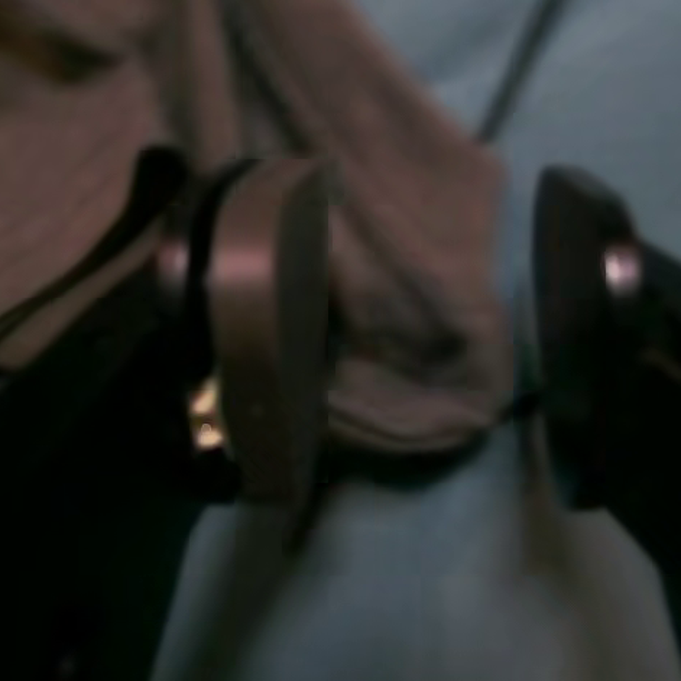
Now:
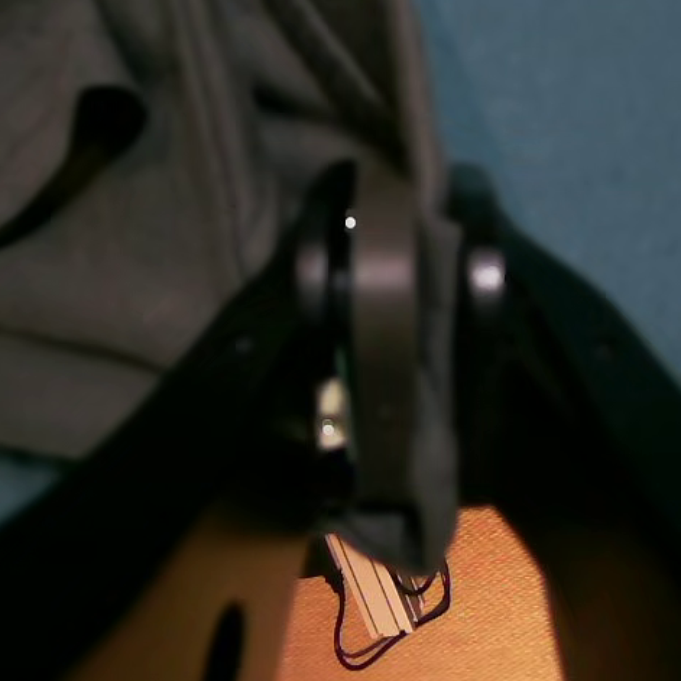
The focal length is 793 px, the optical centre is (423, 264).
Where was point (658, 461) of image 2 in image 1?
on the gripper
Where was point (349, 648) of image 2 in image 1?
out of view
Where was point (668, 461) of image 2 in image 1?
on the gripper
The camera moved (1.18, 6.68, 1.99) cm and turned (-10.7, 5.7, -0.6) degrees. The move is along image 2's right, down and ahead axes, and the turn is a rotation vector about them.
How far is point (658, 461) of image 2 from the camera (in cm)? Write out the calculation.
In image 1: it moves with the camera, so can't triangulate
Estimated depth ≈ 6.5 cm
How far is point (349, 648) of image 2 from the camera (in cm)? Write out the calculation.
In image 1: out of view, so can't triangulate
Estimated depth ≈ 104.2 cm
